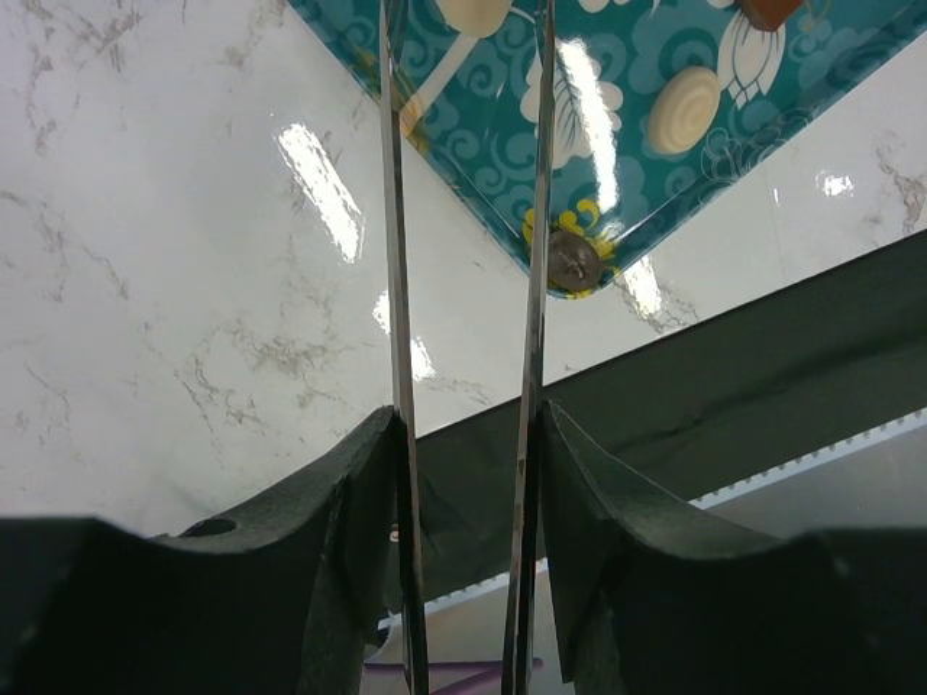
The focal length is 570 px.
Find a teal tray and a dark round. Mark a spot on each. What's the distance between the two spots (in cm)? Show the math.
Teal tray: pixel (619, 194), depth ≈ 27.3 cm
Dark round: pixel (574, 264), depth ≈ 26.8 cm
Offset across the image ≈ 4.1 cm
Depth offset = 27.3 − 26.8 = 0.5 cm
Distance = √(offset across the image² + depth offset²) = √(4.1² + 0.5²) = 4.1 cm
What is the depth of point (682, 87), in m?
0.25
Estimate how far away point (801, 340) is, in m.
0.32
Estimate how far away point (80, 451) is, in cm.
31.0
